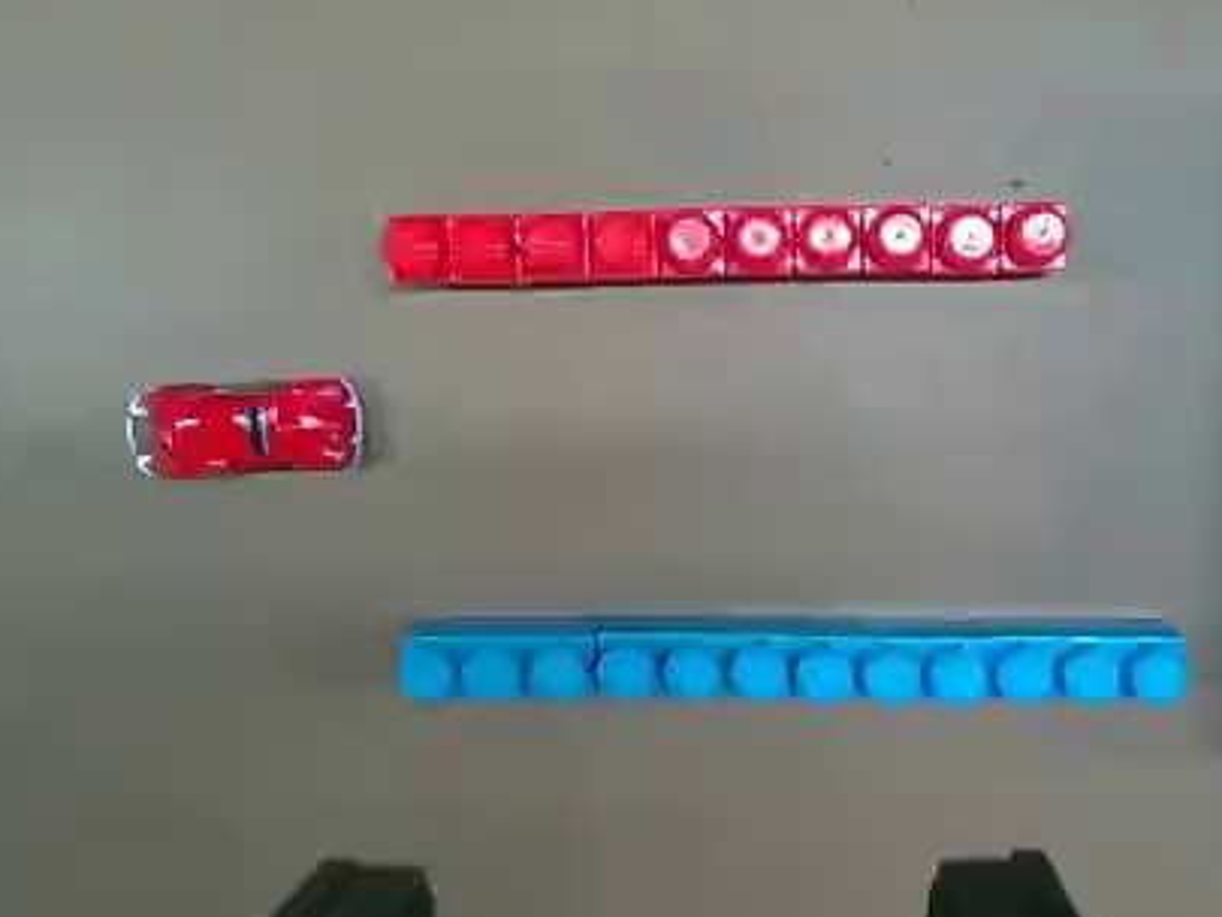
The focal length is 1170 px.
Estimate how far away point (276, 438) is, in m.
0.555
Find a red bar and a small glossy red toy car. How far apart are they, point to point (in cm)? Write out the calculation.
Red bar: pixel (822, 239), depth ≈ 52.0 cm
Small glossy red toy car: pixel (191, 429), depth ≈ 55.3 cm
Difference across the image ≈ 30.9 cm
Depth difference = 55.3 − 52.0 = 3.3 cm
Distance = √(difference across the image² + depth difference²) = √(30.9² + 3.3²) = 31.1 cm
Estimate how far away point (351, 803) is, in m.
0.621
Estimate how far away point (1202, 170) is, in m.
0.558
